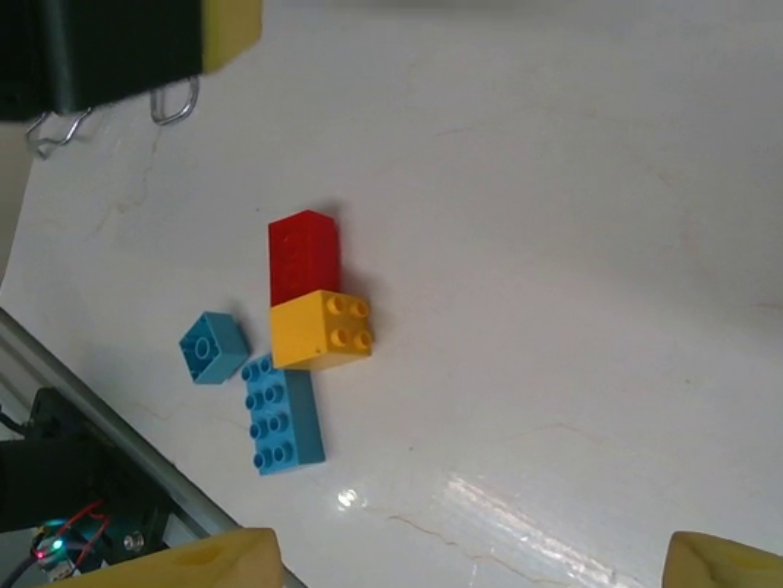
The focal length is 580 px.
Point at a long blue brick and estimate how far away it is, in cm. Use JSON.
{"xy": [283, 415], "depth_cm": 30.3}
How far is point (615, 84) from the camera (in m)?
0.240
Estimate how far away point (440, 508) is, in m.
0.271
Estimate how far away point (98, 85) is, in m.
0.135
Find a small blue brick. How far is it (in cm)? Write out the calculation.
Pixel: (214, 346)
Edges: (201, 314), (227, 378)
Apparent size = sqrt((227 - 201)^2 + (378 - 314)^2) = 69 px
Real size: about 4.1 cm
Depth = focal length * real size / apparent size = 580 * 4.1 / 69 = 34.5 cm
